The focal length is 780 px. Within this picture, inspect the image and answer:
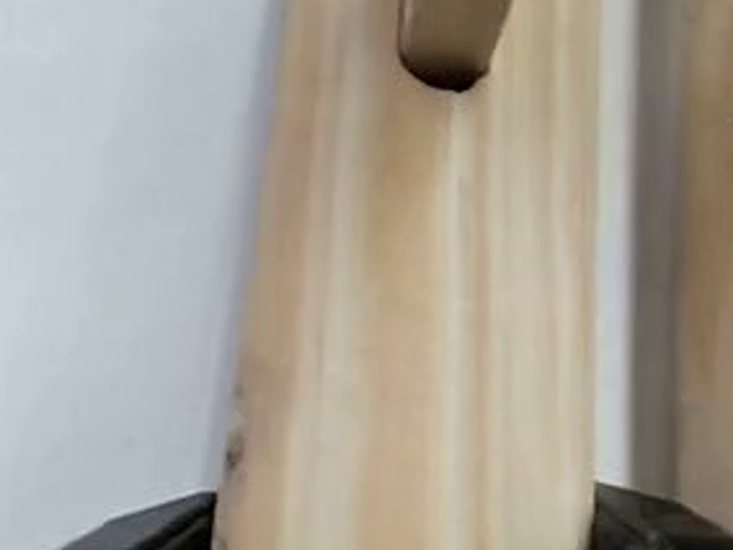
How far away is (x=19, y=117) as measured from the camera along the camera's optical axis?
12.7cm

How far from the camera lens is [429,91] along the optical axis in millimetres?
99

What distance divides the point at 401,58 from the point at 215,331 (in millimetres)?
45

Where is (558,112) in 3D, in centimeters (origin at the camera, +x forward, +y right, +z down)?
(10.2, 2.4, -2.0)

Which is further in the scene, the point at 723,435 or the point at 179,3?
the point at 179,3

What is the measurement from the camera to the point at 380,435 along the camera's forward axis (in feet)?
0.27

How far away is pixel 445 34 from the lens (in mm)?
93

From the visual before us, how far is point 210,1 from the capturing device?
134 mm

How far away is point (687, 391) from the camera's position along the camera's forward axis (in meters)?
0.10

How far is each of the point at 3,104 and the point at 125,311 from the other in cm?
3.8

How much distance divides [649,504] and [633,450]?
2.9 centimetres

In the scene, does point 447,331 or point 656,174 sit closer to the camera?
point 447,331

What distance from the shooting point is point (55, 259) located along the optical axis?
0.12 metres

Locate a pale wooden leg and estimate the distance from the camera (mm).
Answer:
(421, 311), 88 mm

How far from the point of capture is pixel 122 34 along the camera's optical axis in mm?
132

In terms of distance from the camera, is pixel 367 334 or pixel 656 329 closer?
pixel 367 334

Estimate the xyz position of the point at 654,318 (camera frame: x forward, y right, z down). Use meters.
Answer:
(0.119, 0.044, 0.007)

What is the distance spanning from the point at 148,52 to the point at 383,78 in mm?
48
